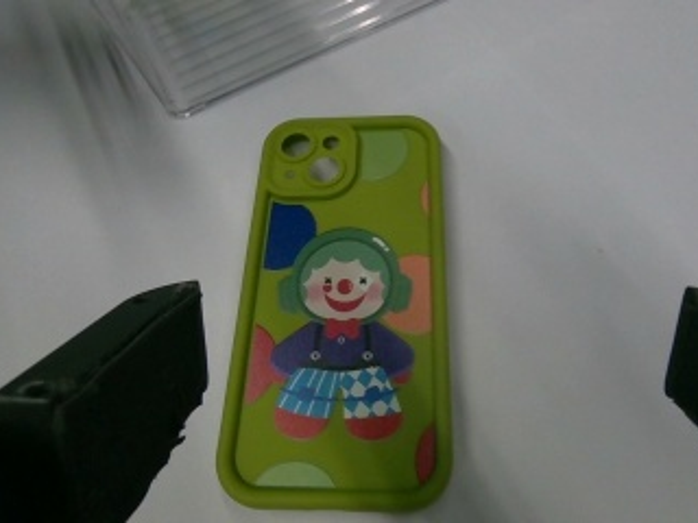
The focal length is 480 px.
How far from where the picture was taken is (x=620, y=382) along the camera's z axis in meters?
0.158

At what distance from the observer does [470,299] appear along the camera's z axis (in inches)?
7.04

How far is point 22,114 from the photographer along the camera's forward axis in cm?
25.6

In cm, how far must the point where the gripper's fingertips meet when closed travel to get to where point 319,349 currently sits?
6.7

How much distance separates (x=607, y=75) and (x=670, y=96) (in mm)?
30

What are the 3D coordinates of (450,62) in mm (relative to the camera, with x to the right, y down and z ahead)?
(50, -99, 231)

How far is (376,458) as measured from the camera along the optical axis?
5.89 inches

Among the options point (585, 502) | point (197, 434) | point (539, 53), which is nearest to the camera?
point (585, 502)

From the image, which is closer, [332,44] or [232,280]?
[232,280]

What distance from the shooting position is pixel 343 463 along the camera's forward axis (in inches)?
5.93

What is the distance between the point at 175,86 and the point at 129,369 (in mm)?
212

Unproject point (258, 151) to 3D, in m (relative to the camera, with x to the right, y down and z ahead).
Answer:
(-0.041, -0.051, 0.224)

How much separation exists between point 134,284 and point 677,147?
0.238 metres

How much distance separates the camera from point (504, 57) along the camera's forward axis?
0.746 feet

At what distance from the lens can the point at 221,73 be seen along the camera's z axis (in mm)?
245

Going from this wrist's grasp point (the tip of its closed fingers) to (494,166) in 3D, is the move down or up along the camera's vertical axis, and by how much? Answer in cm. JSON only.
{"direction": "up", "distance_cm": 4.8}

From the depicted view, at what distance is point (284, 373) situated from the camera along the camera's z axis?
165 millimetres

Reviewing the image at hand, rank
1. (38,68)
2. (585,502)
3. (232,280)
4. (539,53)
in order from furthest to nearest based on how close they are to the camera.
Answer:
1. (38,68)
2. (539,53)
3. (232,280)
4. (585,502)

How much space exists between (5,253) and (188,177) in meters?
0.085

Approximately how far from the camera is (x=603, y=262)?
0.177 m

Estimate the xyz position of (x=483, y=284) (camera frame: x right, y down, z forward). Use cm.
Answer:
(5.2, 0.9, 18.1)

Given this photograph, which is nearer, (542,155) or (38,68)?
(542,155)

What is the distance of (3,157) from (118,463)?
0.788 ft

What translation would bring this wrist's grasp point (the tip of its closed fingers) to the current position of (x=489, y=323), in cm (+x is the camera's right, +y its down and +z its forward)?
(3.5, 1.7, 6.3)

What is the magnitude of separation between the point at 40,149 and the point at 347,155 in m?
0.157

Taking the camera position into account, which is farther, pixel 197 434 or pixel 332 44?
pixel 332 44

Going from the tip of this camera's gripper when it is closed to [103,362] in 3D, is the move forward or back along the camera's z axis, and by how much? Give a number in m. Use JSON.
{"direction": "back", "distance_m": 0.047}
